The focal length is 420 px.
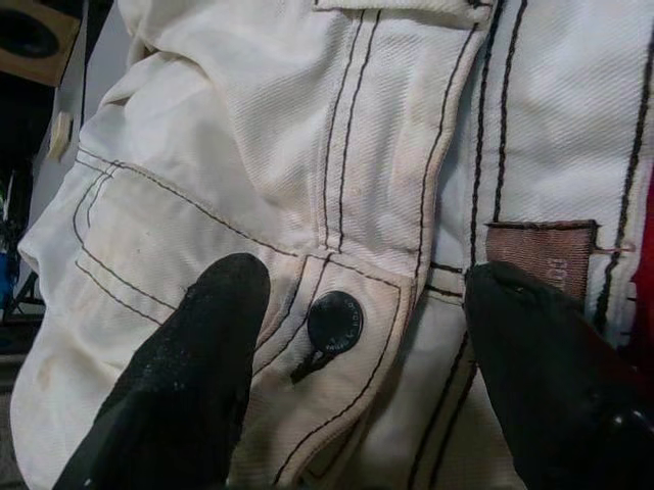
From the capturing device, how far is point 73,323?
0.475 ft

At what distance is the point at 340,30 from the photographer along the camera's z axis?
11.9 cm

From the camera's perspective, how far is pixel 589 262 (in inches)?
3.35

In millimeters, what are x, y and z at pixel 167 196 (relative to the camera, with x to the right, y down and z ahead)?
(-57, -17, 142)

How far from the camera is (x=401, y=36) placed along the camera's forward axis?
0.108 metres

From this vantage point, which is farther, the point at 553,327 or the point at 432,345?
the point at 432,345

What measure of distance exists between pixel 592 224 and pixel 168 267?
0.118 meters

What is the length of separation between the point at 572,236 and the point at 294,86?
0.086 meters

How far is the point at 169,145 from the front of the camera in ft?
0.502

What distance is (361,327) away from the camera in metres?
0.106

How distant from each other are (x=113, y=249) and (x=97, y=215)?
0.081ft

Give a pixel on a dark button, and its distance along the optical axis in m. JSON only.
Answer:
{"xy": [334, 323], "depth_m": 0.109}

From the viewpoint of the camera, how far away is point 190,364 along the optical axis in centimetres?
6.3

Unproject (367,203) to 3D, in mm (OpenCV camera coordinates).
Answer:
(10, -11, 111)

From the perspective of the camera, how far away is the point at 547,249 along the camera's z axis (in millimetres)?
91

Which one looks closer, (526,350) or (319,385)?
(526,350)

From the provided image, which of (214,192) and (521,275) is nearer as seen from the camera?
(521,275)

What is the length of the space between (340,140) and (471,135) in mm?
35
